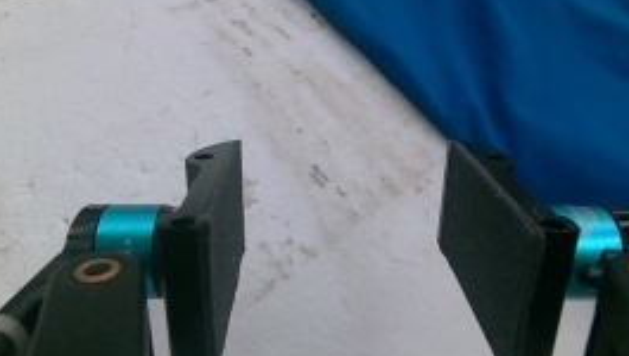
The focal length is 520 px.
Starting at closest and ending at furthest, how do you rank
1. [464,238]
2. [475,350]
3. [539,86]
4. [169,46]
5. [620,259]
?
[620,259]
[464,238]
[475,350]
[169,46]
[539,86]

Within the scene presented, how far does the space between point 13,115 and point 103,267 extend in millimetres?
122

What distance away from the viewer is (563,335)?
173 mm

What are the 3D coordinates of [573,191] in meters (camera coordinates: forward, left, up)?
(0.210, -0.104, -0.005)

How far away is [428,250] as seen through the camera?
0.178 m

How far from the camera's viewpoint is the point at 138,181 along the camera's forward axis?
0.164m

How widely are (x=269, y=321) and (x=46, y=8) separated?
0.151m

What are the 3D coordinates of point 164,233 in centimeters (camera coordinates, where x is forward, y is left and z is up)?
(7.7, 2.3, -0.8)

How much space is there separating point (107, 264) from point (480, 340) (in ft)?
0.421

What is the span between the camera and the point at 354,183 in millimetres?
187

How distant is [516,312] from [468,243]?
0.072 ft

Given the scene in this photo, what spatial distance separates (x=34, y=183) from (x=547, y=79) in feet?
0.713

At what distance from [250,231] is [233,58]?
0.081 metres

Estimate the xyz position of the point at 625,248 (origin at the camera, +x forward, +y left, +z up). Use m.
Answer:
(0.082, -0.049, -0.011)

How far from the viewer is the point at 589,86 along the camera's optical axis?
247mm

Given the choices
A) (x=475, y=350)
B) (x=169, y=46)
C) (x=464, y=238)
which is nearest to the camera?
(x=464, y=238)

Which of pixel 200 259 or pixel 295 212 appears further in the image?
pixel 295 212

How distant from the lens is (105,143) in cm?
16.9

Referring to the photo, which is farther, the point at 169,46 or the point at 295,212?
the point at 169,46

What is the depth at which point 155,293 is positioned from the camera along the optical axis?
82 millimetres

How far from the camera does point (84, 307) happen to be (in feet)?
0.205

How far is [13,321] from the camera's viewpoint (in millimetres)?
69

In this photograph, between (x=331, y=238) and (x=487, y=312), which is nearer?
(x=487, y=312)
